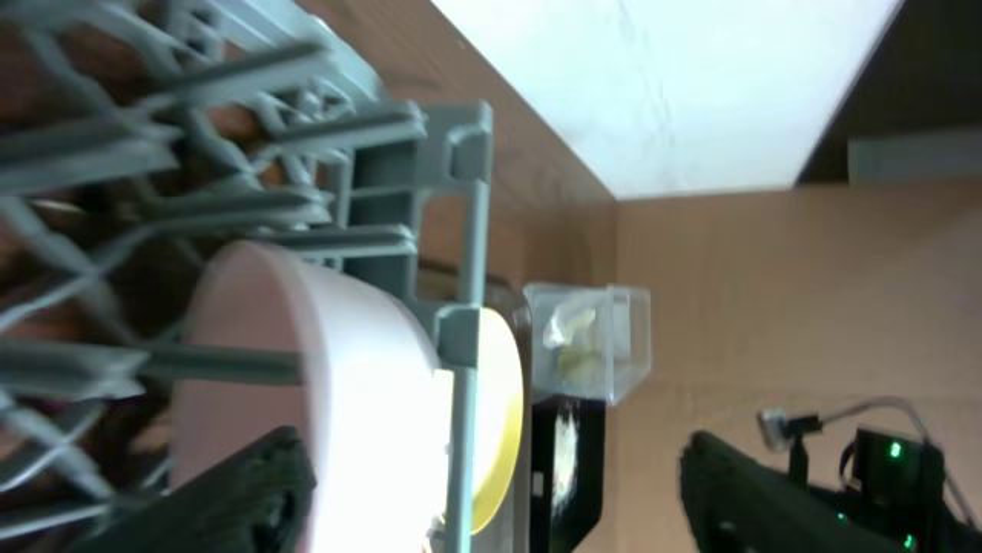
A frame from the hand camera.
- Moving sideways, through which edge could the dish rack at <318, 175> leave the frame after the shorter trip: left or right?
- Left
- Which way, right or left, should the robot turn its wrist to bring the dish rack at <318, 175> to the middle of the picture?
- Left
